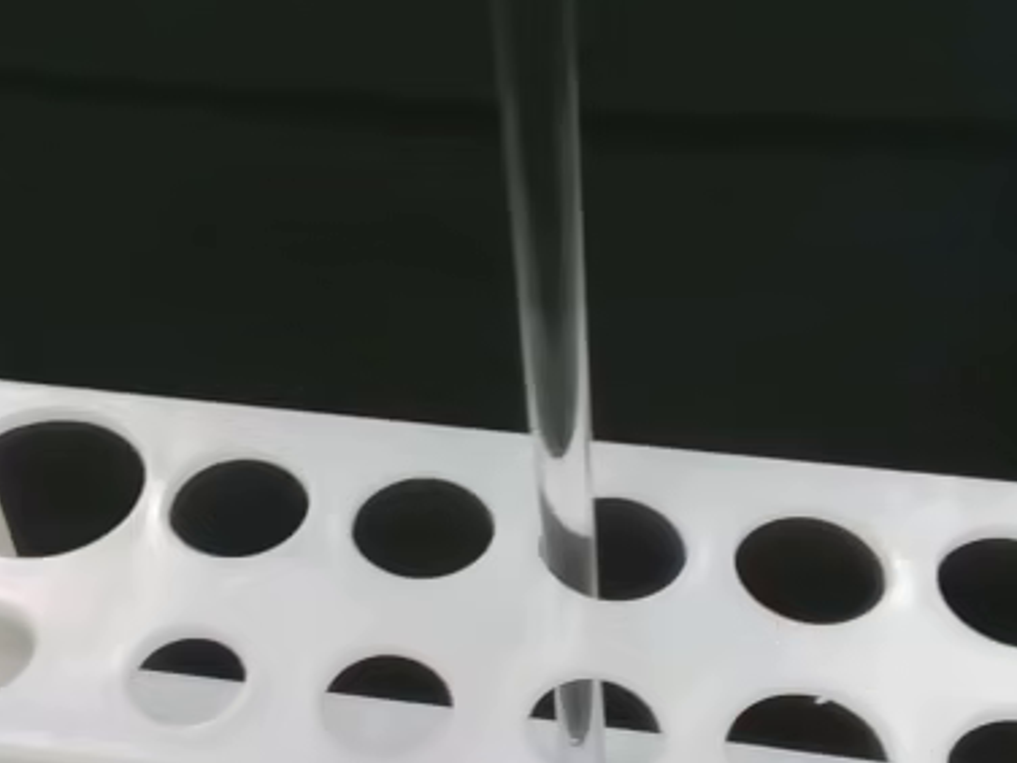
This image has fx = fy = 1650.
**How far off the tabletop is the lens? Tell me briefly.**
The camera is 27.7 centimeters above the tabletop.

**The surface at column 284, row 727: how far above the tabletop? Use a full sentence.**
The surface at column 284, row 727 is 8.8 centimeters above the tabletop.

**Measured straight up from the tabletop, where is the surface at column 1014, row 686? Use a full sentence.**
Measured up from the tabletop, the surface at column 1014, row 686 is at 8.7 centimeters.

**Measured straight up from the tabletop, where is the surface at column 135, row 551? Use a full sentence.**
The surface at column 135, row 551 is 8.8 centimeters above the tabletop.

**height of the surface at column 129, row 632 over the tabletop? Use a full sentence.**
Measured up from the tabletop, the surface at column 129, row 632 is at 8.8 centimeters.

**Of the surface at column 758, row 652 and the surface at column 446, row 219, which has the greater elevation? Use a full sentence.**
Of the surface at column 758, row 652 and the surface at column 446, row 219, the surface at column 758, row 652 is higher.

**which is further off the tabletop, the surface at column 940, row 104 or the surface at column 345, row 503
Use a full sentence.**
The one that's higher is the surface at column 345, row 503.

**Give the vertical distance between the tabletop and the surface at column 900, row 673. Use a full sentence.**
The surface at column 900, row 673 is 8.7 centimeters above the tabletop.

